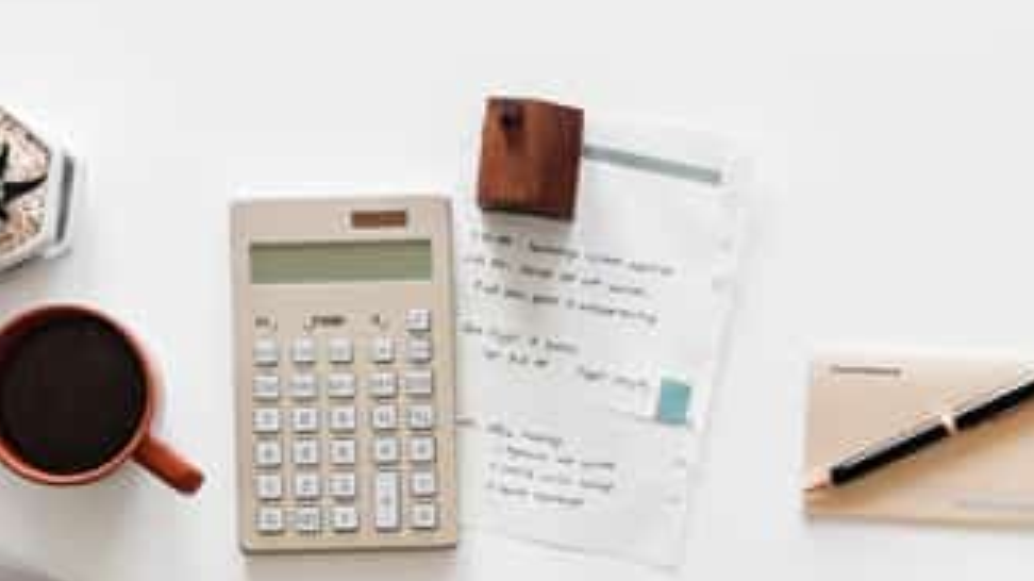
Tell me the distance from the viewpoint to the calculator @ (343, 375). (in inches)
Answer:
It's roughly 45.2 inches from the lens.
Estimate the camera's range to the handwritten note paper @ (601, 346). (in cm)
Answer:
That's 115.8 centimetres.
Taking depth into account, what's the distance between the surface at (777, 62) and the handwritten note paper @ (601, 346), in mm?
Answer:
approx 165 millimetres
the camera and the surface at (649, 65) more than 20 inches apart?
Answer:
Yes.
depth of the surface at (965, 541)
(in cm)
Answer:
It's 115.7 centimetres away.
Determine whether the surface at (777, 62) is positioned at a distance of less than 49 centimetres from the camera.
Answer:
No.
